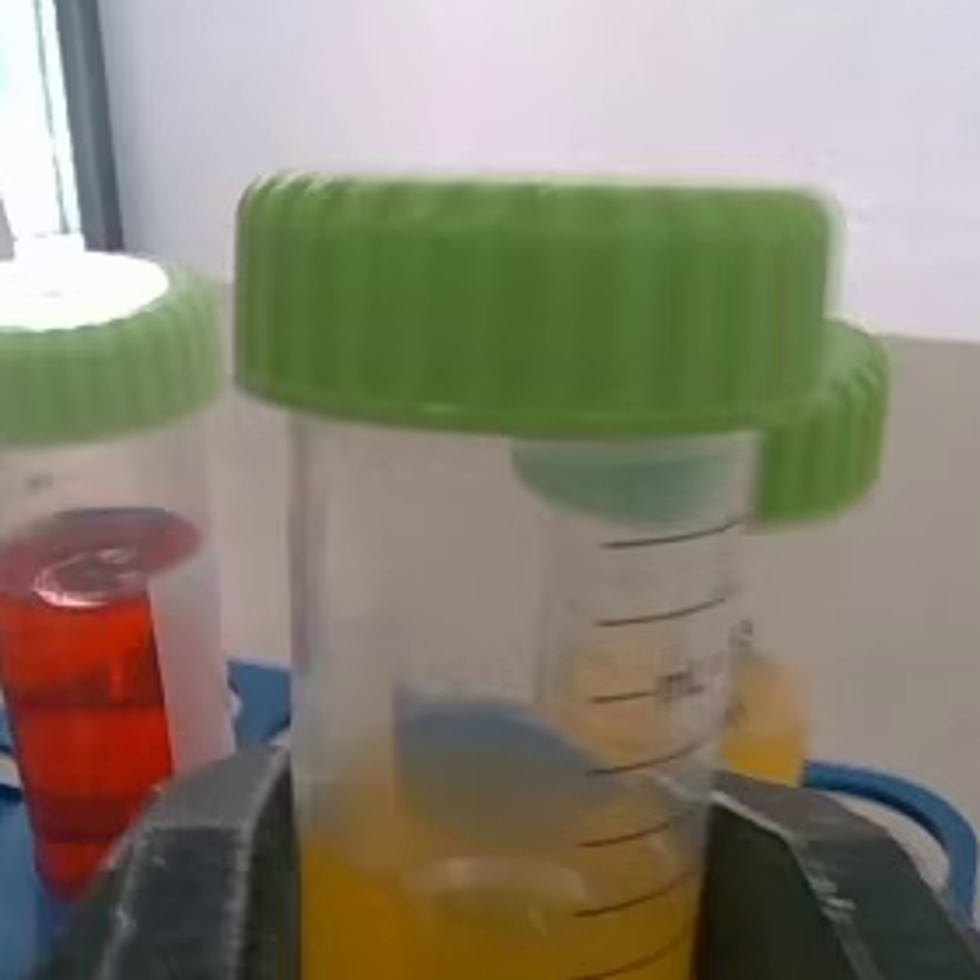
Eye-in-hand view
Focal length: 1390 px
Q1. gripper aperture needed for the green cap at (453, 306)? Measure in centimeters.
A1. Roughly 1.2 cm

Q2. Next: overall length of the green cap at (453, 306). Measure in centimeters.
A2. Roughly 3.1 cm

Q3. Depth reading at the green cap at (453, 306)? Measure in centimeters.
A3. Roughly 6.7 cm

